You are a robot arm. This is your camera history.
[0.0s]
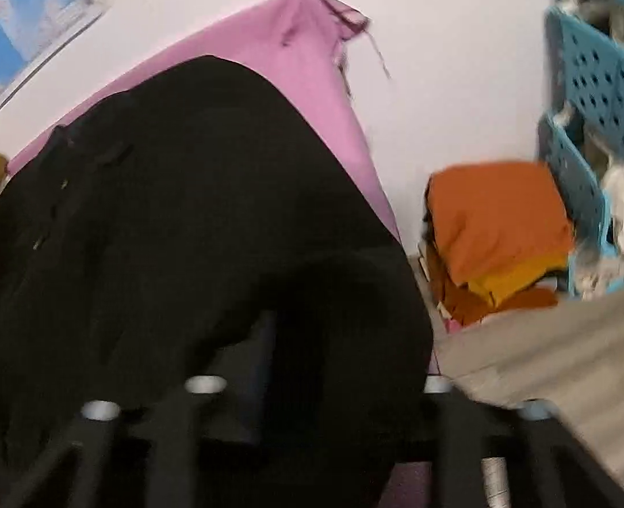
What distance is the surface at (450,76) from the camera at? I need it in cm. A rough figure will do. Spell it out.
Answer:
forty-five centimetres
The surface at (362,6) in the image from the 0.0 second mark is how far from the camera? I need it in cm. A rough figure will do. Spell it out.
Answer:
thirty-six centimetres
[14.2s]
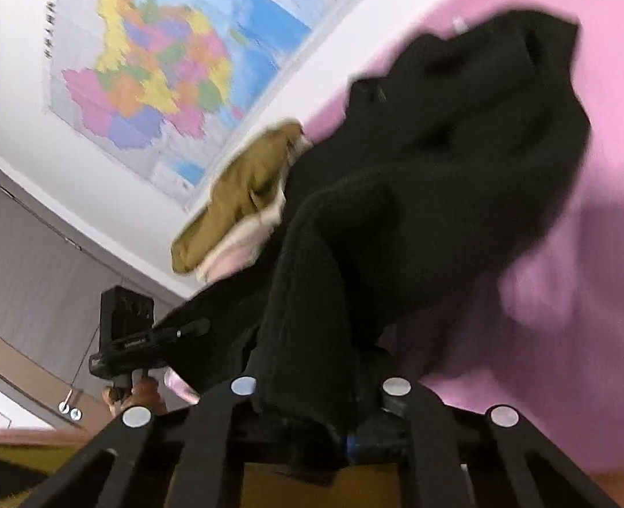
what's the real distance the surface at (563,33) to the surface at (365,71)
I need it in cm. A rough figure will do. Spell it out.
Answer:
thirty-eight centimetres
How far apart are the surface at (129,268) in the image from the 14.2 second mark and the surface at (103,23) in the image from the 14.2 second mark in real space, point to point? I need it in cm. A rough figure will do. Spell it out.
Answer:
one hundred thirty-one centimetres
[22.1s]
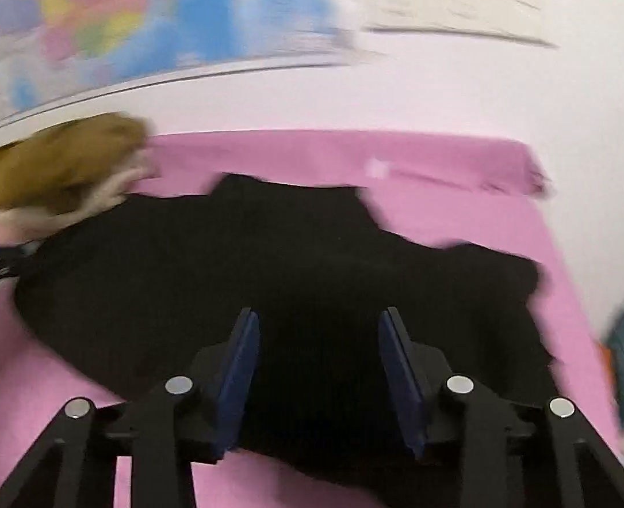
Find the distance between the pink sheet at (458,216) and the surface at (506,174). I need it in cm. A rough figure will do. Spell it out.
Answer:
seventeen centimetres
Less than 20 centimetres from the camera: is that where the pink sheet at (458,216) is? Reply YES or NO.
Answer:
NO
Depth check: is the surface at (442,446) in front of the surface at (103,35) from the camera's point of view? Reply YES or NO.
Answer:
YES
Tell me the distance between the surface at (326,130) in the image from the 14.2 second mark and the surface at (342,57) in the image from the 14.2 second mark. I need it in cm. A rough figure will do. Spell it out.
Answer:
fifteen centimetres
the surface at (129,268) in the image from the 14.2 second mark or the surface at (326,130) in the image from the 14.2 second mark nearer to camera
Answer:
the surface at (326,130) in the image from the 14.2 second mark
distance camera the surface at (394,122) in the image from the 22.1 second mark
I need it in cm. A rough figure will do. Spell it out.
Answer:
forty-eight centimetres
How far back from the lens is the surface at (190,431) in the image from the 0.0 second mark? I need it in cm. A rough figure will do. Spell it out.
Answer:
seven centimetres
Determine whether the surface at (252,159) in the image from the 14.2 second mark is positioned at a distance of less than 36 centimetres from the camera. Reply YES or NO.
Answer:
NO
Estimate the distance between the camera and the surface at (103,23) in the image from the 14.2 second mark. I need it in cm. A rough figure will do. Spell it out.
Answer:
fifty-seven centimetres
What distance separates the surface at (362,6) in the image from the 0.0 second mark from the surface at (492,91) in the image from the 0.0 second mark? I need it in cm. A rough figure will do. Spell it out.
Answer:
twenty-five centimetres
